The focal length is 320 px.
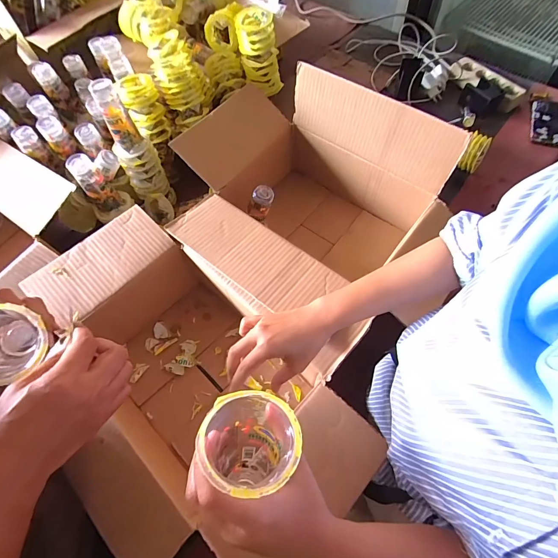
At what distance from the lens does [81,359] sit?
0.886ft

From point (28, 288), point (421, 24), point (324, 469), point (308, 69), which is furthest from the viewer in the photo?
point (421, 24)

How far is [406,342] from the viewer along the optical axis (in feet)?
1.099

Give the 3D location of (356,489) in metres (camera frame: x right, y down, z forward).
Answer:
(0.094, 0.256, 0.392)

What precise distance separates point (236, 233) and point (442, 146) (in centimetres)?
36.7

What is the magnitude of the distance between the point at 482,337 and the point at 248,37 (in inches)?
27.11

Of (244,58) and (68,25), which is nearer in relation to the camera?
(244,58)

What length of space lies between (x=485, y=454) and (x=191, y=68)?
0.750 m

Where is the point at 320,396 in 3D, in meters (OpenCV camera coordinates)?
(0.057, 0.160, 0.441)

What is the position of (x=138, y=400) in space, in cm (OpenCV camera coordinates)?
(-24.4, 21.2, 56.1)

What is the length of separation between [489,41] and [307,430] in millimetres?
1409

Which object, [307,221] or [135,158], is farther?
[307,221]

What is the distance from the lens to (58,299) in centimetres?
51.2

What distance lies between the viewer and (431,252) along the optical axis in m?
0.386

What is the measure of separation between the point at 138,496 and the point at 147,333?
0.867 ft

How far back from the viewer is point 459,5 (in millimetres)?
1201

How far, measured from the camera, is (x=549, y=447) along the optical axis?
0.592ft

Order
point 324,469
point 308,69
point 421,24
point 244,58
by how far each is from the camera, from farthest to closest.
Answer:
point 421,24
point 244,58
point 308,69
point 324,469

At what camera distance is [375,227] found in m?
0.703

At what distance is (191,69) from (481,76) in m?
0.768

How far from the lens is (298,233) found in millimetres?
716

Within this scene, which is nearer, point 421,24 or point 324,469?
point 324,469

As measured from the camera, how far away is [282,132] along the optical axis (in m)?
0.668
